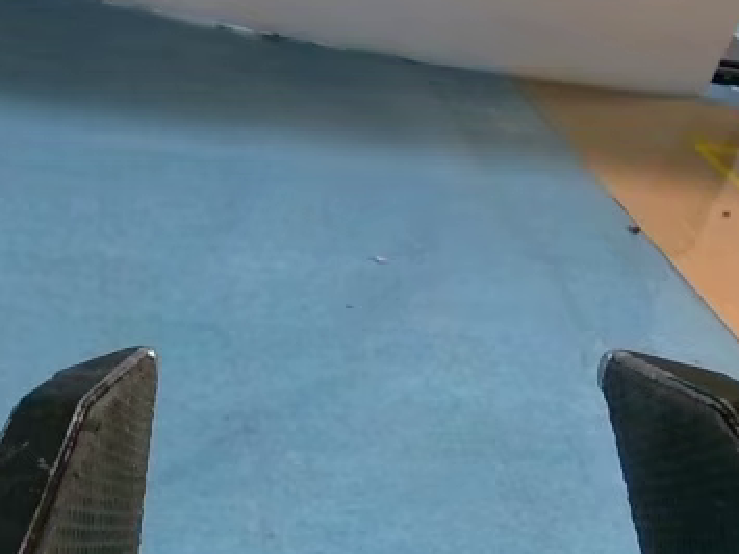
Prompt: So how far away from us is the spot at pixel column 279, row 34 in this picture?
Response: 58.4 centimeters.

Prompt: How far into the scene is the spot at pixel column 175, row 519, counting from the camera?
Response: 22.8 centimeters.

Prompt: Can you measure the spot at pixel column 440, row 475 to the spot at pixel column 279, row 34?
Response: 39.8 centimeters.

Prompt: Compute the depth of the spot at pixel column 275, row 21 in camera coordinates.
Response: 57.6 centimeters.

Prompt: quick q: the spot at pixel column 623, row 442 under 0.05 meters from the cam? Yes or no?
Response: No.

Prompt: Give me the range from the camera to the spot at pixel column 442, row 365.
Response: 33.0 centimeters.

